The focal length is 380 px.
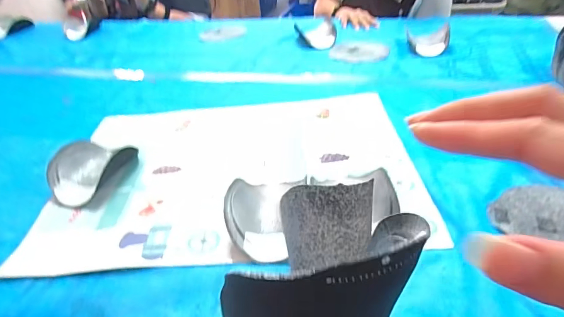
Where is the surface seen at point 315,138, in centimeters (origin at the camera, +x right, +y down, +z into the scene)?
(5.5, -3.2, 62.8)

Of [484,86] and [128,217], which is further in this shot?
[484,86]

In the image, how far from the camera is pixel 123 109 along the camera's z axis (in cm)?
78.1

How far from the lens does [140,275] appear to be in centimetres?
42.3

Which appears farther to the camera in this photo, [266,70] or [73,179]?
[266,70]

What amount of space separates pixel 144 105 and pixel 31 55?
60.3 centimetres

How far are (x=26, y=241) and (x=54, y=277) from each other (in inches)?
3.61

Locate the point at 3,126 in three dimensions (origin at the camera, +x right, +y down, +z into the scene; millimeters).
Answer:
(-583, -66, 792)

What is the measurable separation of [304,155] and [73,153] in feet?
1.185

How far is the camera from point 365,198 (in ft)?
0.543

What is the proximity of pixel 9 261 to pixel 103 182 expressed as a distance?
14.8cm

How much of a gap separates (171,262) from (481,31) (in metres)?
1.002

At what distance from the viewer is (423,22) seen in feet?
3.484

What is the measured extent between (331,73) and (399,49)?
20.7cm

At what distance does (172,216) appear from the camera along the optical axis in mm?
497

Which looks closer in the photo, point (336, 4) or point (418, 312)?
point (418, 312)

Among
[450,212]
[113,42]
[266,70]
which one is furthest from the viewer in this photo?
[113,42]

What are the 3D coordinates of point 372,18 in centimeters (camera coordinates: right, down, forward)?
(25.5, -39.5, 110.4)

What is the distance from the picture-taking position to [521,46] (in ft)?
2.930

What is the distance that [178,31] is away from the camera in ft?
4.046

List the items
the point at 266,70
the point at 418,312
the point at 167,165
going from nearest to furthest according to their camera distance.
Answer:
1. the point at 418,312
2. the point at 167,165
3. the point at 266,70

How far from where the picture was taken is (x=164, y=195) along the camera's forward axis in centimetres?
53.6

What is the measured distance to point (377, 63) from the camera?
2.912 ft
